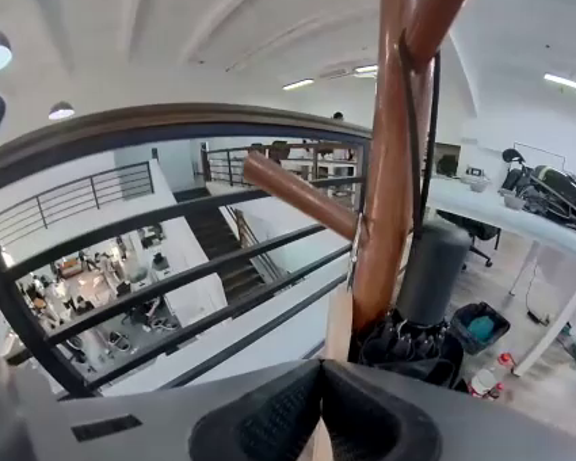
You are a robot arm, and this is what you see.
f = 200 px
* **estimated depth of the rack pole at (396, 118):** 0.10 metres.
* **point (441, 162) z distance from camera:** 4.00 metres.
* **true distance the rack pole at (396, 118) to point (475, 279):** 2.02 metres.
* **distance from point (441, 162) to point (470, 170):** 0.73 metres.
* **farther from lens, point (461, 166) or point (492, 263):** Point (461, 166).
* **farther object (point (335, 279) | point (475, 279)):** Point (475, 279).
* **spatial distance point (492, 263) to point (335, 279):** 1.91 metres.
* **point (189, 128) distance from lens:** 0.44 metres.
